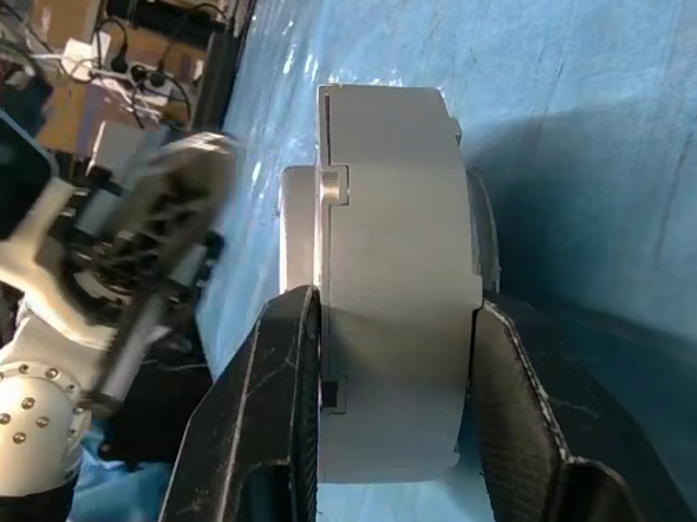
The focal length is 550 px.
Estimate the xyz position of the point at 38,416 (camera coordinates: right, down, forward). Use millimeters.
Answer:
(-150, 75, 260)

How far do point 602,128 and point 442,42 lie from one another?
9.6cm

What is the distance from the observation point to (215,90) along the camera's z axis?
33.95 inches

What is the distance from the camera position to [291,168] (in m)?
0.122

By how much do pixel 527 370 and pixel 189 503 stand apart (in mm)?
43

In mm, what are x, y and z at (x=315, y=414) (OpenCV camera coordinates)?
(-5, 21, 75)

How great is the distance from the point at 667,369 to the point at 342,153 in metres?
0.065

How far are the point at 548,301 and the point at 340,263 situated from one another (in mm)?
54

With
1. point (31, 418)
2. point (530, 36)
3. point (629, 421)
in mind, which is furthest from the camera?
point (31, 418)

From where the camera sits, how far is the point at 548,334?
0.077 meters

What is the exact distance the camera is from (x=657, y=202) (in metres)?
0.099

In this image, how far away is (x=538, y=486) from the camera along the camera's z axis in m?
0.066

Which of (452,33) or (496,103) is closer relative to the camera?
(496,103)

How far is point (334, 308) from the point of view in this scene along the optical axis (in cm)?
8.8

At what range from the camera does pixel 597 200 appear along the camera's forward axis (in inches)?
4.40

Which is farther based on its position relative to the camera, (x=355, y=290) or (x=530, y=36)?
(x=530, y=36)

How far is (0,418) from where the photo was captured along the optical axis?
0.254 metres

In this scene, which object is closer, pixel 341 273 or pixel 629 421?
pixel 629 421

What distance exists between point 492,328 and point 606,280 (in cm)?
3.6

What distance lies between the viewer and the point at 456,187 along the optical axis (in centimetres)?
9.4

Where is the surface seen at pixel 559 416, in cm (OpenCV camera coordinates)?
(2.4, 1.8, 6.5)

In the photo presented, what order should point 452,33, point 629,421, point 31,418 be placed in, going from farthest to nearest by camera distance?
point 31,418, point 452,33, point 629,421
